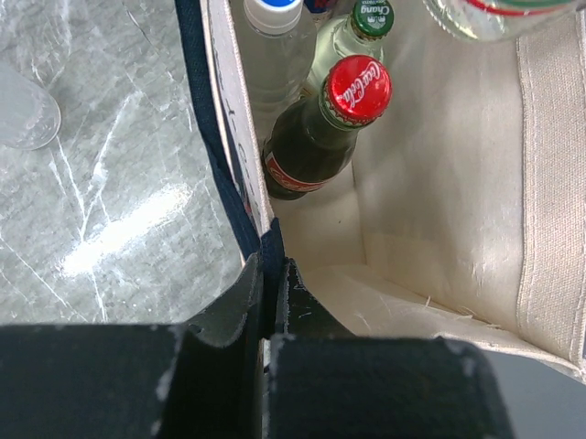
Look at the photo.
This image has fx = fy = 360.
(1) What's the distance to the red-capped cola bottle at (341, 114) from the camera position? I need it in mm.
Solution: about 144 mm
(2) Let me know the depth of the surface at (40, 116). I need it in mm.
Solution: about 320 mm
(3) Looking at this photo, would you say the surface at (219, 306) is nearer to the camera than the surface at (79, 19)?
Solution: yes
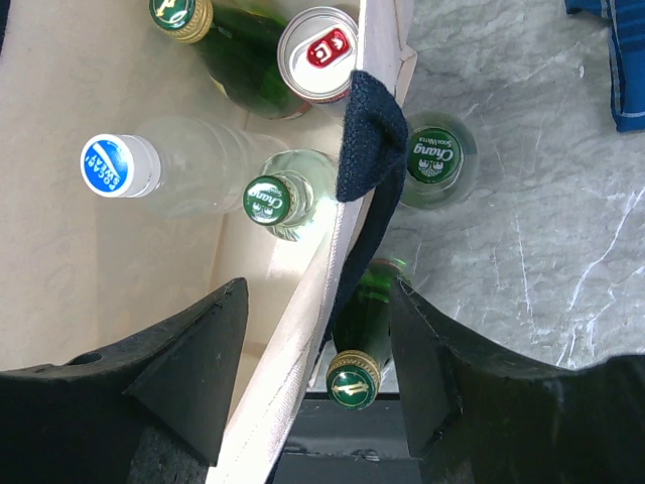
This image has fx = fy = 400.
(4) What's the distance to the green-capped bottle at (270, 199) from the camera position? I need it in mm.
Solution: about 212 mm
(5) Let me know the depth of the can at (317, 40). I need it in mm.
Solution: about 229 mm
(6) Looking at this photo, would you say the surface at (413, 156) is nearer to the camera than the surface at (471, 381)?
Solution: no
